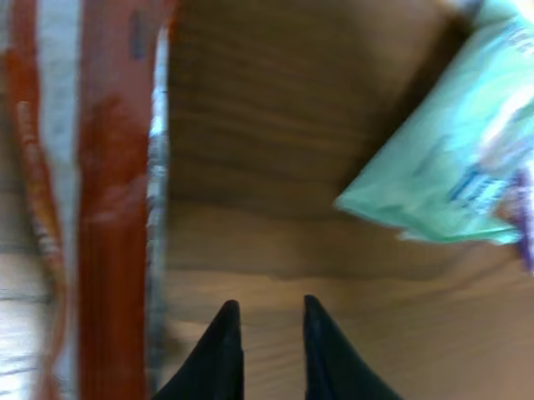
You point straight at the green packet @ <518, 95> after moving 112 mm right and 47 mm up.
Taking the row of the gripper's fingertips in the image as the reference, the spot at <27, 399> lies below it.
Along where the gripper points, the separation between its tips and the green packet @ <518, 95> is 91 mm.
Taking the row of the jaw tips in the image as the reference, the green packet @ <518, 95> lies above it.
